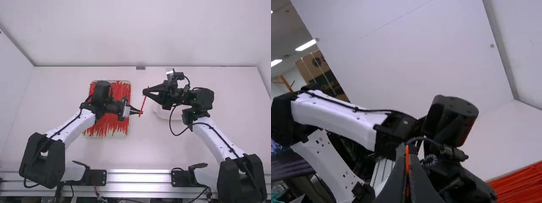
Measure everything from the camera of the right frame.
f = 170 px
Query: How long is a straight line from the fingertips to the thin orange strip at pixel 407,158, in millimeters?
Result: 11 mm
